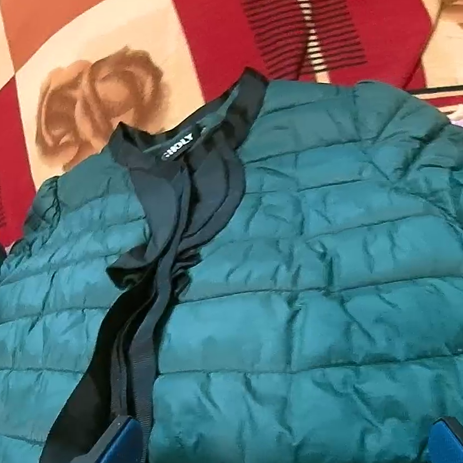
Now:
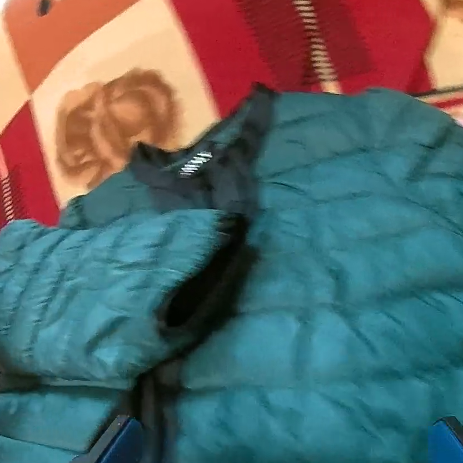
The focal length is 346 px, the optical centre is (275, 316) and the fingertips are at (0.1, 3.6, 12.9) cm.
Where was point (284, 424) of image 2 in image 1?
[273, 413]
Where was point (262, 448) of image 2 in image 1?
[248, 440]
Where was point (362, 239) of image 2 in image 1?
[353, 225]
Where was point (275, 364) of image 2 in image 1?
[262, 349]
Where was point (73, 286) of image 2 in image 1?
[44, 267]
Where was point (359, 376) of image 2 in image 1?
[355, 362]
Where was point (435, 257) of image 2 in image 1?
[430, 244]
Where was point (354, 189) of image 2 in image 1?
[345, 177]
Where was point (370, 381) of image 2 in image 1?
[366, 367]
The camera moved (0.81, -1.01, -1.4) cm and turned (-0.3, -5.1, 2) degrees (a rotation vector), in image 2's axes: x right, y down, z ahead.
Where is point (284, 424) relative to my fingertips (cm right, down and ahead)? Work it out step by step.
Match in image 1: (273, 413)
Lens distortion: small
Without the rotation = (273, 413) rotated by (0.3, 5.1, -2) degrees = (307, 411)
Disparity in x = 307 - 284 = 23 px
Pixels from centre = 307 - 275 = 32 px
Depth = (focal length · move right - pixels from centre · move ahead) / disparity = (346 · 0.81 - 32 · (-1.4)) / 23 = (280.26 - (-44.8)) / 23 = 325.06 / 23 = 14.1 cm
Right of the camera ≈ 0.4 cm
Down from the camera ≈ 4.6 cm
Offset = (right, down, depth) - fingertips = (0.4, 4.6, 14.1) - (0.1, 3.6, 12.9) = (0.3, 1.0, 1.2) cm
Between the fingers? maybe
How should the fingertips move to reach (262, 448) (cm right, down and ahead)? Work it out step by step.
Match in image 1: (248, 440)
Lens distortion: small
Without the rotation = (248, 440) rotated by (0.3, 5.1, -2) degrees = (283, 438)
Disparity in x = 283 - 262 = 21 px
Pixels from centre = 283 - 275 = 8 px
Depth = (focal length · move right - pixels from centre · move ahead) / disparity = (346 · 0.81 - 8 · (-1.4)) / 21 = (280.26 - (-11.2)) / 21 = 291.46 / 21 = 13.9 cm
Right of the camera ≈ -0.5 cm
Down from the camera ≈ 5.6 cm
Offset = (right, down, depth) - fingertips = (-0.5, 5.6, 13.9) - (0.1, 3.6, 12.9) = (-0.6, 2.0, 1.0) cm
Between the fingers? no
